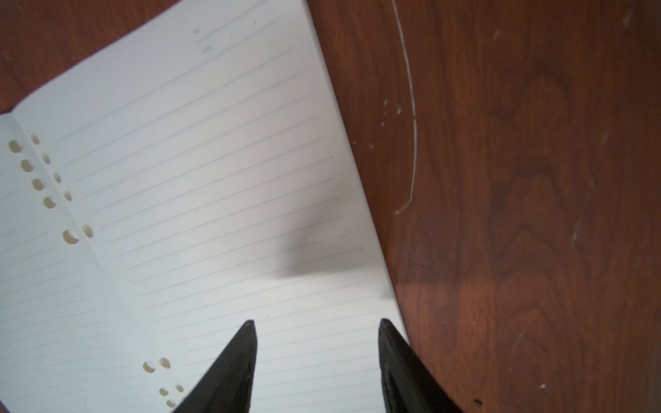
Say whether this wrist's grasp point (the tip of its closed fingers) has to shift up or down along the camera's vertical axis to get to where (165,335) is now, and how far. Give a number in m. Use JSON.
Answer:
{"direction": "down", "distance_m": 0.022}

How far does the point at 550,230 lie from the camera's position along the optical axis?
0.313 feet

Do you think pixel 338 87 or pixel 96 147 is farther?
pixel 96 147

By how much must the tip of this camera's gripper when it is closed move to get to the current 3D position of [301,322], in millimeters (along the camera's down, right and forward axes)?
(7, -12, 27)

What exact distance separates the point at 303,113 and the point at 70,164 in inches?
4.82

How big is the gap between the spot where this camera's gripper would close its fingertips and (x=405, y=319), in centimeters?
4.5

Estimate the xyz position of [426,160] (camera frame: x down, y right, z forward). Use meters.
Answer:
(-0.017, 0.042, 0.094)

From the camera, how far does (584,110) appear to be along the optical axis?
83 millimetres

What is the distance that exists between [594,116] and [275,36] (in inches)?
4.70

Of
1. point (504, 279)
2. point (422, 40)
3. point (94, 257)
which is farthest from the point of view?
point (94, 257)

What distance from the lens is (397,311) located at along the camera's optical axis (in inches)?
4.46

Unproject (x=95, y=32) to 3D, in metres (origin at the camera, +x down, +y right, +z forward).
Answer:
(-0.069, -0.097, 0.098)

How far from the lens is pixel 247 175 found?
4.10 inches

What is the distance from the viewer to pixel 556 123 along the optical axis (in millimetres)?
85

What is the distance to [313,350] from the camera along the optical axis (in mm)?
126

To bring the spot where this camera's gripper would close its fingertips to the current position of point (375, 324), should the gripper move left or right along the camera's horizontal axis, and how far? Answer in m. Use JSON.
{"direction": "right", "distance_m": 0.025}

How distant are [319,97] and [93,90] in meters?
0.10

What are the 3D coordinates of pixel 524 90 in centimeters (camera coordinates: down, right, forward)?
(-3.8, 7.3, 8.4)

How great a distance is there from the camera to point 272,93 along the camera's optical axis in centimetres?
9.4

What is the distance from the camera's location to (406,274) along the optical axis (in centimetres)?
10.9

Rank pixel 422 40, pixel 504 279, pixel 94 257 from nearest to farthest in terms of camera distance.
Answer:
pixel 422 40 < pixel 504 279 < pixel 94 257

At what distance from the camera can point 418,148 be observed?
0.306 ft

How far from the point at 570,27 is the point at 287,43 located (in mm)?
96

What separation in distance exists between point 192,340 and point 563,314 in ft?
0.62

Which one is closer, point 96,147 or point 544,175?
point 544,175

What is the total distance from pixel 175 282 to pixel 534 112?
17.8 centimetres
